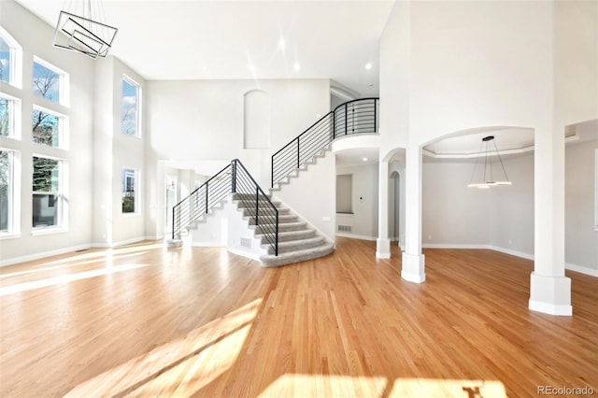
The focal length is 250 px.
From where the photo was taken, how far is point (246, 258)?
589 cm

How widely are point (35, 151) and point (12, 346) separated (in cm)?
536

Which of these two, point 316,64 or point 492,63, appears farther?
point 316,64

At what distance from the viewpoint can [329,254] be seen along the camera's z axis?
6535 mm

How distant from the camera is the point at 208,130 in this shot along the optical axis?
8.84 meters

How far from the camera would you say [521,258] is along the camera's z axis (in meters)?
6.25

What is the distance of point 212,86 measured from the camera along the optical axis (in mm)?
8852

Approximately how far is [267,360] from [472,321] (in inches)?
95.8

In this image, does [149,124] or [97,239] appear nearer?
[97,239]

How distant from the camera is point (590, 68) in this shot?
316cm

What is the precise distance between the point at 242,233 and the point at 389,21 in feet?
20.1

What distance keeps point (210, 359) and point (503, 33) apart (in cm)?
559

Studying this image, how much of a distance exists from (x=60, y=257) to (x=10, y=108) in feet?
11.3

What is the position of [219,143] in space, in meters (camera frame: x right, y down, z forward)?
(-2.87, -2.00, 8.86)

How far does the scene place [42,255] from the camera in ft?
19.1

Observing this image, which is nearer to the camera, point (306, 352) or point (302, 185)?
point (306, 352)

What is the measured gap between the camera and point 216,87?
884cm

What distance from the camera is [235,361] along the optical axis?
7.02 ft

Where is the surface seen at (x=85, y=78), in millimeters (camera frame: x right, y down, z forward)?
(-6079, -3445, 7023)

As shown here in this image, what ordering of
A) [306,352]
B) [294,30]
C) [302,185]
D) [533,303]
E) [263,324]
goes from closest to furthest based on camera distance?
[306,352] → [263,324] → [533,303] → [294,30] → [302,185]

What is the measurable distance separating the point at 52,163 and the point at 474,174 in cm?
1152

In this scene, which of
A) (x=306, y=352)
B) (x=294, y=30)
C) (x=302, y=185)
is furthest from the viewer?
(x=302, y=185)

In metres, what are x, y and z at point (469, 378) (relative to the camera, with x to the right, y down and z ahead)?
(1.35, 1.43, 1.96)
